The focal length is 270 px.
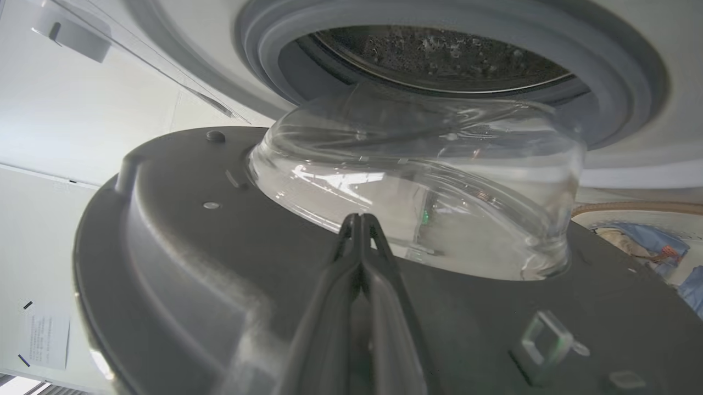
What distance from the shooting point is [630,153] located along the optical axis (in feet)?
0.726

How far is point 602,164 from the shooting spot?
0.848ft
